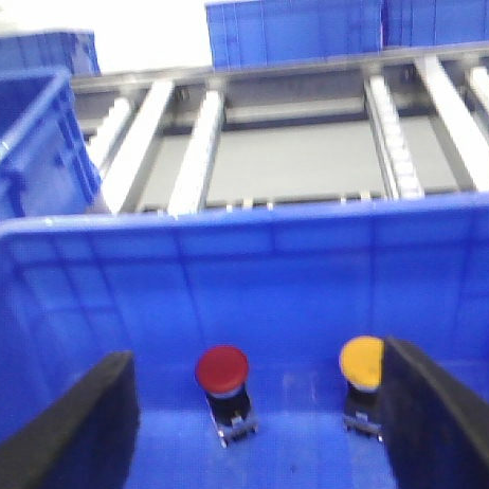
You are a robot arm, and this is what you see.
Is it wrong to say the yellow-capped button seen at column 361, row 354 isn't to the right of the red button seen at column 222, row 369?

yes

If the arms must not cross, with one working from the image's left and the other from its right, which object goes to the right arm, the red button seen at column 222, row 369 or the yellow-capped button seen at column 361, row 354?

the yellow-capped button

